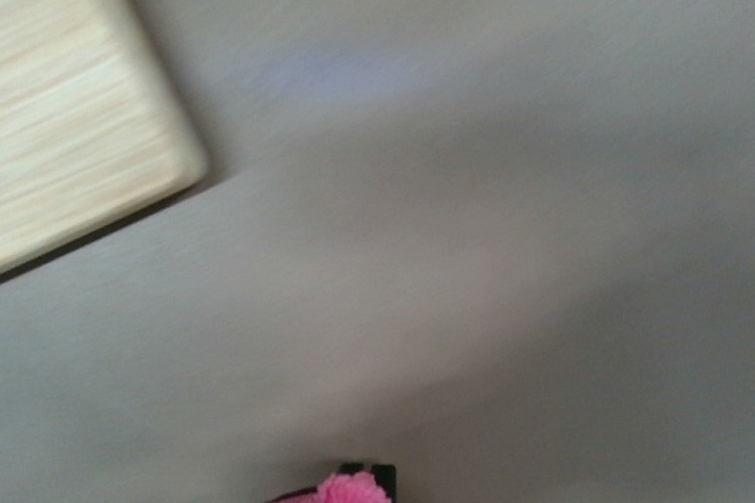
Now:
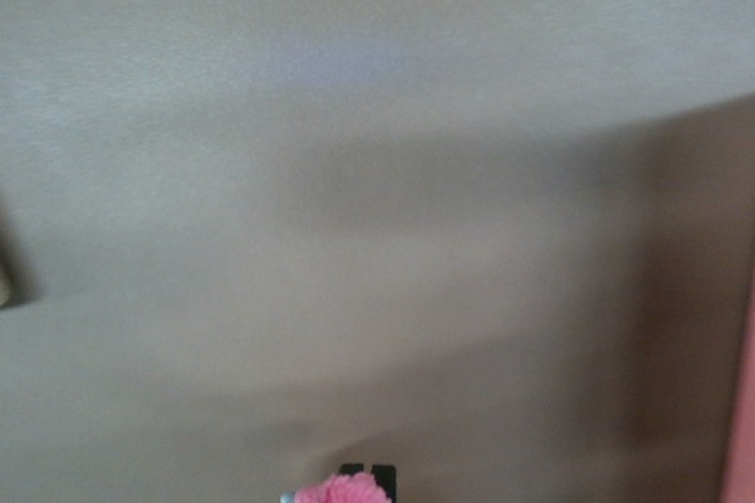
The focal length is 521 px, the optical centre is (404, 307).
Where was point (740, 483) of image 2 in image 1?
out of view
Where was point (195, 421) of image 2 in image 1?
[437, 321]
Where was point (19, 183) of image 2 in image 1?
[188, 12]
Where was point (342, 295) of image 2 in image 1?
[620, 100]
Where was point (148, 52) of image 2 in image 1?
out of view
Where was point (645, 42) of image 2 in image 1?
out of view
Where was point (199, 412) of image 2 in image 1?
[441, 306]
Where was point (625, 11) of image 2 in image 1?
out of view
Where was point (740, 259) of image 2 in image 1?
out of view
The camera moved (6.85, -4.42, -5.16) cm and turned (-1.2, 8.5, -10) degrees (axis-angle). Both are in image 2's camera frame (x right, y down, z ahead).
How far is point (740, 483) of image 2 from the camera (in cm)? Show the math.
In image 1: out of view, so can't triangulate
Depth by eye ≈ 24.5 cm
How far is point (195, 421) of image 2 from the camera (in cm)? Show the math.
In image 1: (437, 321)
Lens distortion: small
With the camera's turn undone = (437, 321) rotated by (1.2, -8.5, 10) degrees = (358, 309)
Shift in x = 358 − 195 = 163 px
Pixels from centre = 358 − 404 = -46 px
Depth = (focal length × move right − pixels from centre × move ahead) ÷ shift = (521 × 6.85 − (-46) × (-5.16)) ÷ 163 = (3568.85 − 237.36) ÷ 163 = 3331.49 ÷ 163 = 20.4 cm
